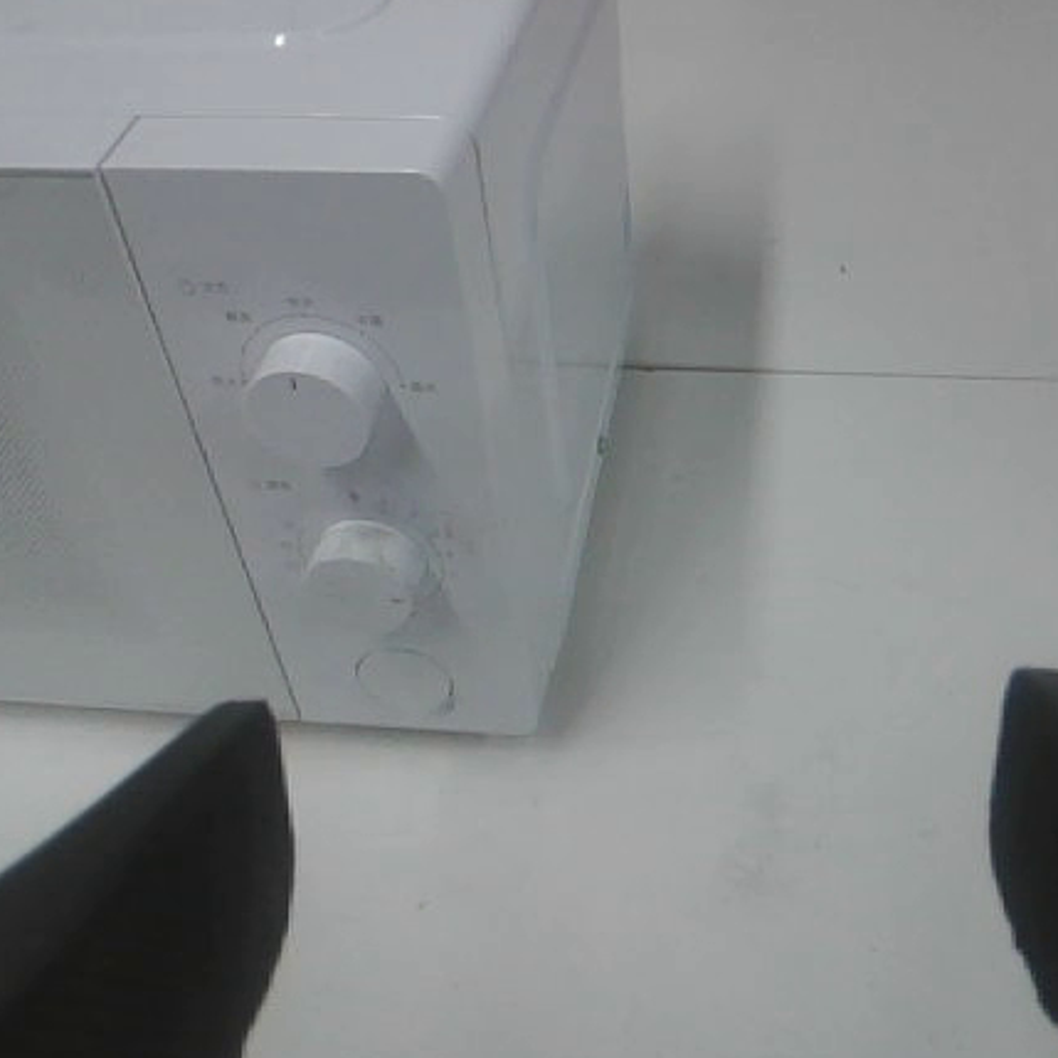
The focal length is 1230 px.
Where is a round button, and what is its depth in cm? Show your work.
Position in the image: (311, 393)
Opposite edges: (252, 377), (373, 418)
Apparent size = √((373 - 252)² + (418 - 377)²) = 128 px
True size ≈ 2.9 cm
Distance = focal length × true size / apparent size = 1230 × 2.9 / 128 = 27.9 cm
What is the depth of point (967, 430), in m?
0.510
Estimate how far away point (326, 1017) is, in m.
0.337
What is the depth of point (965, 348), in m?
0.551
